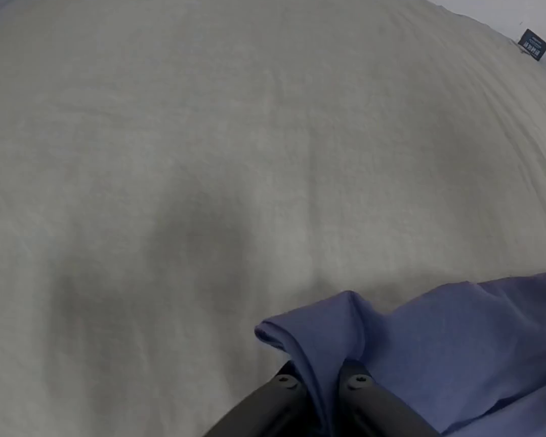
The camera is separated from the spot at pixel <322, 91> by 8.6 inches.
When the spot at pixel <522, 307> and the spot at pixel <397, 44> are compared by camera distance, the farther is the spot at pixel <397, 44>.
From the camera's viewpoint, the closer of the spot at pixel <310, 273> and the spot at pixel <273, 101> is the spot at pixel <310, 273>.
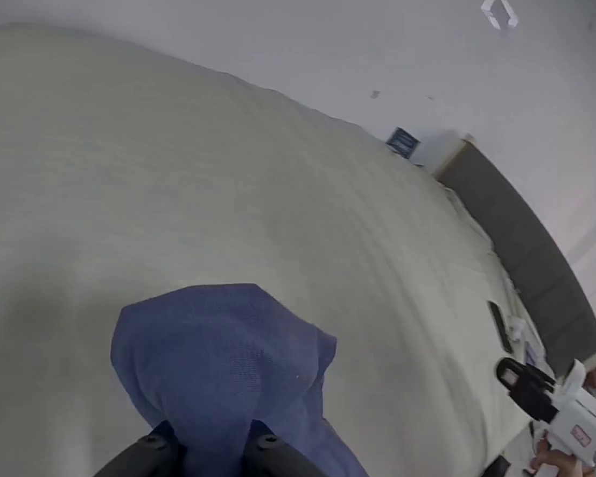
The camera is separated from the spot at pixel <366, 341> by 14.5 inches.
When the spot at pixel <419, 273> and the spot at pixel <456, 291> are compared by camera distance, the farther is the spot at pixel <456, 291>.
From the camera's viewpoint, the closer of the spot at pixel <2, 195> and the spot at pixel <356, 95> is the spot at pixel <2, 195>.
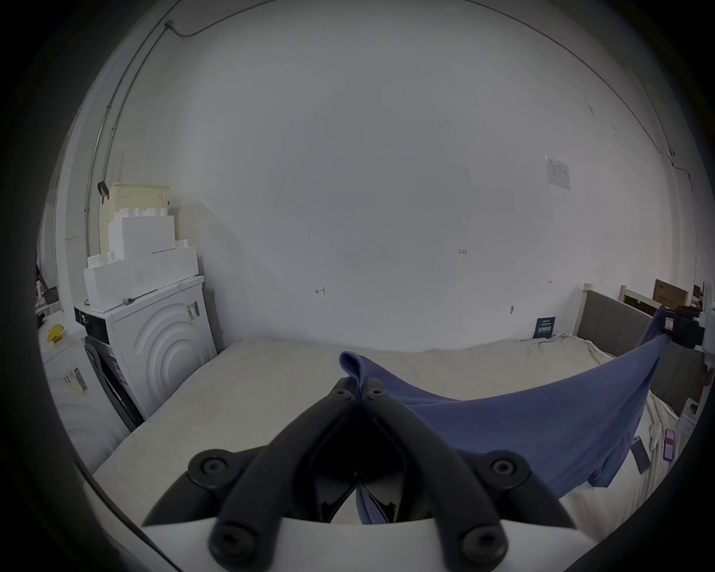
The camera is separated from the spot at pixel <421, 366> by 31.9 inches.
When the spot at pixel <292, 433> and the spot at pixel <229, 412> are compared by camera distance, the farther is the spot at pixel <229, 412>.
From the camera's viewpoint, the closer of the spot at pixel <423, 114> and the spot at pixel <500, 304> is the spot at pixel <423, 114>.
